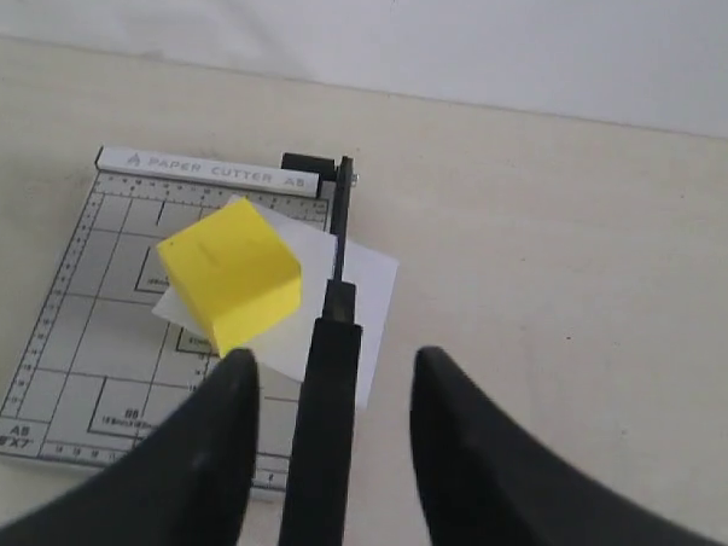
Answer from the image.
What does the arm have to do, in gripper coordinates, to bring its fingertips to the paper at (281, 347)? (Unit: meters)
left by 0.033 meters, down by 0.127 meters, forward by 0.222 meters
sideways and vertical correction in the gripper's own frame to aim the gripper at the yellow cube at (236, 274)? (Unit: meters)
left by 0.055 meters, down by 0.067 meters
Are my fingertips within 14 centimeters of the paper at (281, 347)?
no
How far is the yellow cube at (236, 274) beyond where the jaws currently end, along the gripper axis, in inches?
~7.9 inches
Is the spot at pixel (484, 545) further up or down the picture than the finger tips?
down
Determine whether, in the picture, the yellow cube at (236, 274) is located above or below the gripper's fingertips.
above
